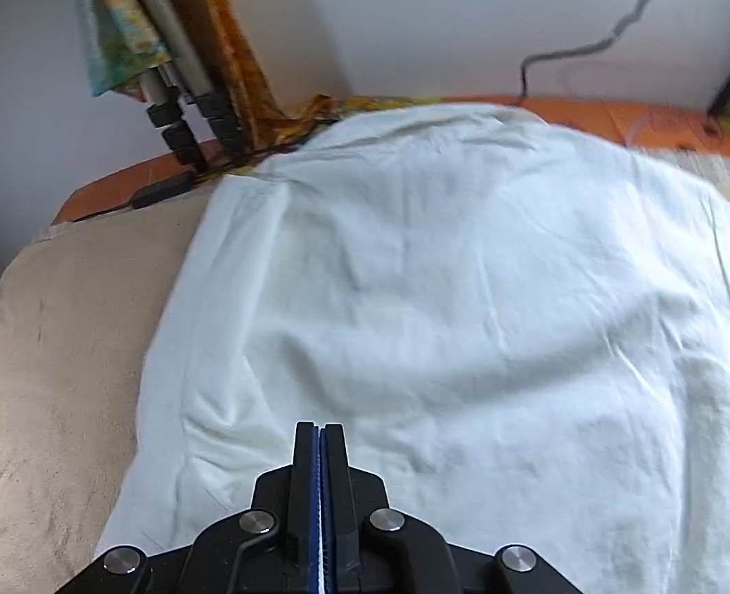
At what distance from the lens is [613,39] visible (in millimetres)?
241

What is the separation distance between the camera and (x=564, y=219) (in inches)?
8.03

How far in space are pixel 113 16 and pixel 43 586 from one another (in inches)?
15.11

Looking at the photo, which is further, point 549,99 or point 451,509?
point 549,99

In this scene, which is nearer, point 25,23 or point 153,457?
point 153,457

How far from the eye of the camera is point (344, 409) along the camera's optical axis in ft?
0.591

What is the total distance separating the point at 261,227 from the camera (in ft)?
0.781

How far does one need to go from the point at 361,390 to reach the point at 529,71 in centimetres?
27.9

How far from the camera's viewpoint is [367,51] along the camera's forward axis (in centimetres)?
30.4

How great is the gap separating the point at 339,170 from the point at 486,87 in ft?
0.515

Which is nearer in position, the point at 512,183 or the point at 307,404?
the point at 307,404

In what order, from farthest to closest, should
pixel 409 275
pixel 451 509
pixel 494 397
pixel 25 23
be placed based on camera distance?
pixel 25 23 → pixel 409 275 → pixel 494 397 → pixel 451 509

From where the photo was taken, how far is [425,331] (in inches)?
7.52

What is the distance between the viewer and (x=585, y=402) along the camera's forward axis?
15.6 centimetres

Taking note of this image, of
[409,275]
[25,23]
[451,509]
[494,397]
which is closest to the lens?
[451,509]

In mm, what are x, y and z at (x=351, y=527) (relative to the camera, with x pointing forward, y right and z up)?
(76, -2, -45)

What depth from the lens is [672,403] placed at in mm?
143

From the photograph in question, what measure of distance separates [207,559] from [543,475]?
5.13 inches

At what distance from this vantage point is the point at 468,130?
25.2 cm

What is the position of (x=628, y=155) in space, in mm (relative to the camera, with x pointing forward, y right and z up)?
(220, 168, 90)

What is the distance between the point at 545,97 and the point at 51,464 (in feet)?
1.495

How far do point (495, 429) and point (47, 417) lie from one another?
0.937 feet

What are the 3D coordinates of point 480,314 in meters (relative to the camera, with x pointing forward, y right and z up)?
(0.188, 0.052, -0.007)
